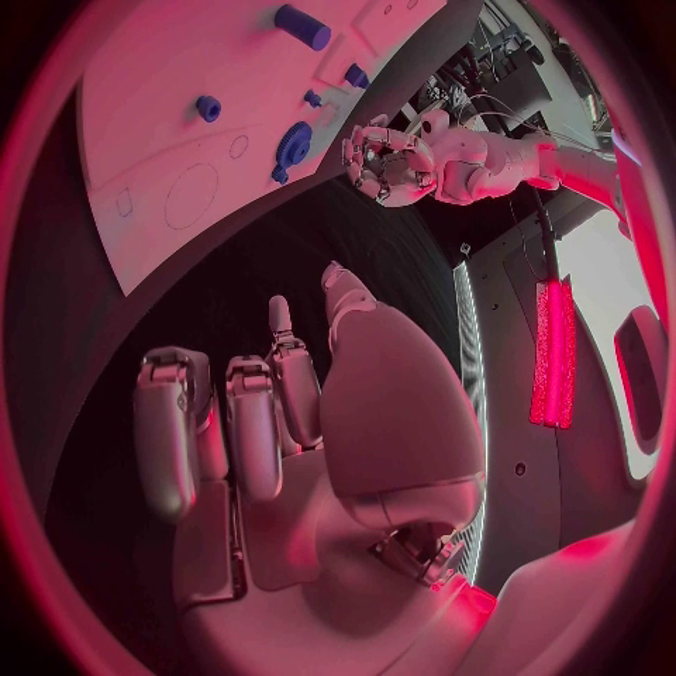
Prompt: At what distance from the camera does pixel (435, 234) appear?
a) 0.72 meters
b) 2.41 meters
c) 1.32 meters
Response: b)

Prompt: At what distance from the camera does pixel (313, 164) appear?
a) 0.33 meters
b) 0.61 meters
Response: a)

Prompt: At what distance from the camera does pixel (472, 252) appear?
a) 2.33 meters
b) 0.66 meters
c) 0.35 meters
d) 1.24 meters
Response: a)

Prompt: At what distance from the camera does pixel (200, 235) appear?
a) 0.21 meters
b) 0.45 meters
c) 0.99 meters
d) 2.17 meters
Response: a)

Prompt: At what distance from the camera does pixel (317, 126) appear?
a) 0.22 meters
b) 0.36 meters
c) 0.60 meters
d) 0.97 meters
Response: a)

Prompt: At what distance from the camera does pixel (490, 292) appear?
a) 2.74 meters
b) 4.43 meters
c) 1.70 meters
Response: c)

